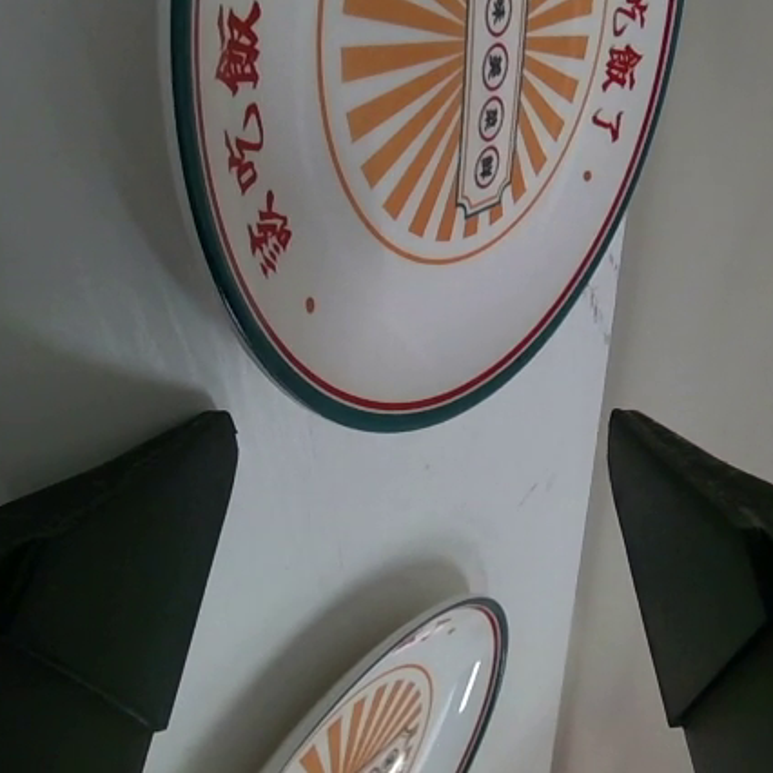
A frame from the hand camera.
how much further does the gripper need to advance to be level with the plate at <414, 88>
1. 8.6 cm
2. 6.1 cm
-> 2
